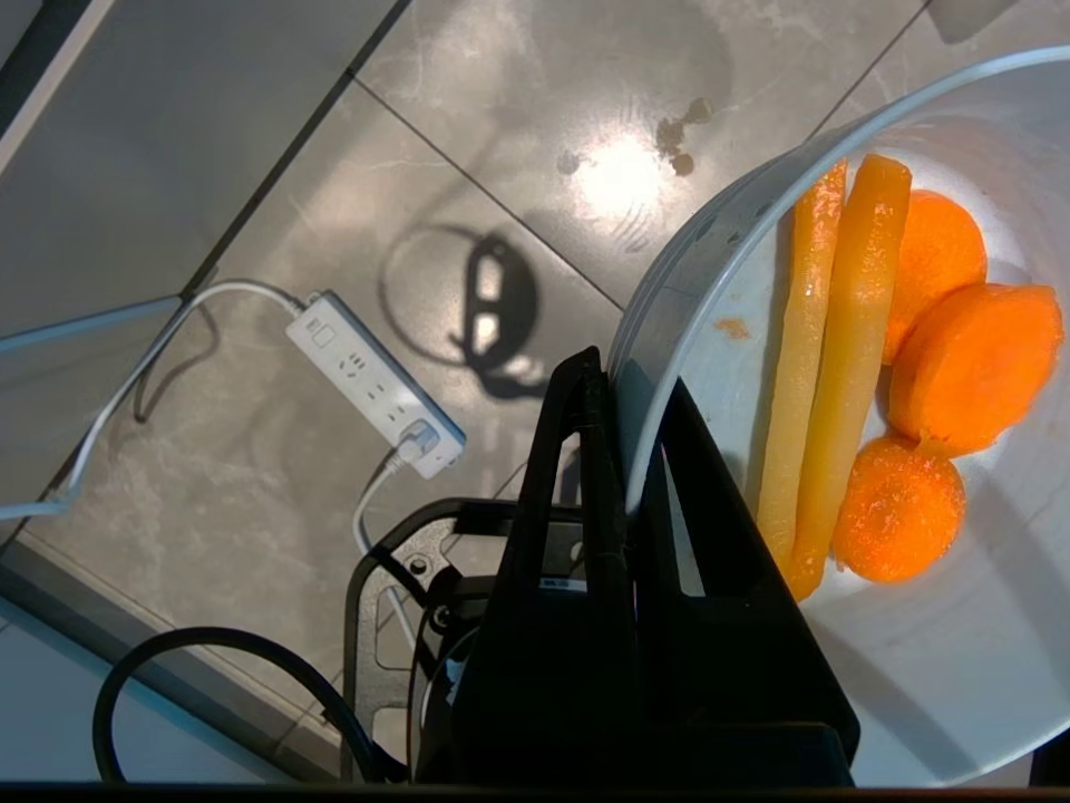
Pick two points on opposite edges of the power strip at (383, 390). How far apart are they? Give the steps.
Real size: about 20.8 cm
Endpoints: (306, 310), (452, 462)
Size in pixels = sqrt((452 - 306)^2 + (462 - 310)^2) = 211 px
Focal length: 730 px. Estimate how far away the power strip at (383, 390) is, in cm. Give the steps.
Distance from the camera = focal length * real size / size in pixels = 730 * 20.8 / 211 = 72.0 cm
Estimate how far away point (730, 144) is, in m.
0.71
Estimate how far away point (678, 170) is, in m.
0.72
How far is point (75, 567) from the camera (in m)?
0.80
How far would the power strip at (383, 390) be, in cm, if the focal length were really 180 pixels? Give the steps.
Distance from the camera = focal length * real size / size in pixels = 180 * 20.8 / 211 = 17.7 cm
